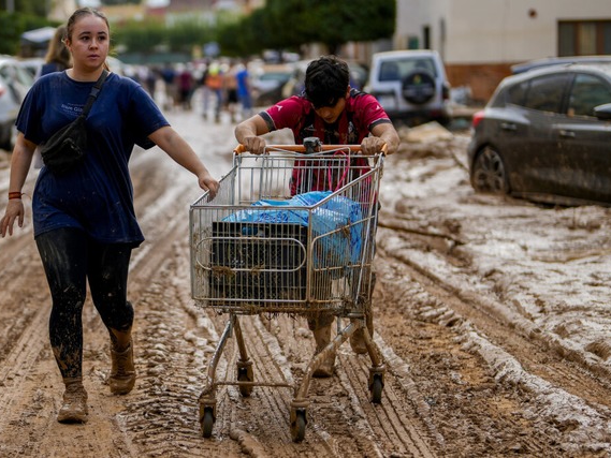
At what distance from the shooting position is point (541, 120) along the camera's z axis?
1367 centimetres

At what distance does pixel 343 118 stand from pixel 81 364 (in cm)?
186

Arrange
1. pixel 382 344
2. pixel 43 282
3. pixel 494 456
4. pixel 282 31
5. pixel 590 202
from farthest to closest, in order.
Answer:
pixel 282 31 → pixel 590 202 → pixel 43 282 → pixel 382 344 → pixel 494 456

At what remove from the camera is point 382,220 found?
13013 mm

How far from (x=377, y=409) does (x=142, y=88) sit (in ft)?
6.45

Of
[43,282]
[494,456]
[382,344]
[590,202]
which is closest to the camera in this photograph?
[494,456]

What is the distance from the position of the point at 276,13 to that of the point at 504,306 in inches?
2006

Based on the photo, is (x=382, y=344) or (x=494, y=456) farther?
(x=382, y=344)

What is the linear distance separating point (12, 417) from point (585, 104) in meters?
8.57

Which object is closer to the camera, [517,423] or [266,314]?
[517,423]

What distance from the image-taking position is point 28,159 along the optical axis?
6.12 m

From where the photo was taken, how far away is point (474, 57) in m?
37.8

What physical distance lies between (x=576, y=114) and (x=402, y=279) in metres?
4.25

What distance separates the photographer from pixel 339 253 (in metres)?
5.73

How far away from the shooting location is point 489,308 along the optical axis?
8.60 metres

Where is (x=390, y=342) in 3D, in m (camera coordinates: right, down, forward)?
(0.53, 0.71, 7.73)

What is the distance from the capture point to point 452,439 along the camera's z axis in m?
5.62

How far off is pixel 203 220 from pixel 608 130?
24.8 feet

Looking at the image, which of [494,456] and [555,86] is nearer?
[494,456]

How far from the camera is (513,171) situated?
14107 mm

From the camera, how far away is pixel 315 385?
667cm

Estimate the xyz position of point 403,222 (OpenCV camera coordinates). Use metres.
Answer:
(1.00, -0.07, 12.76)

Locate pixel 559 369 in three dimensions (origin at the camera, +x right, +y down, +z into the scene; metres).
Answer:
(1.41, 0.78, 6.89)
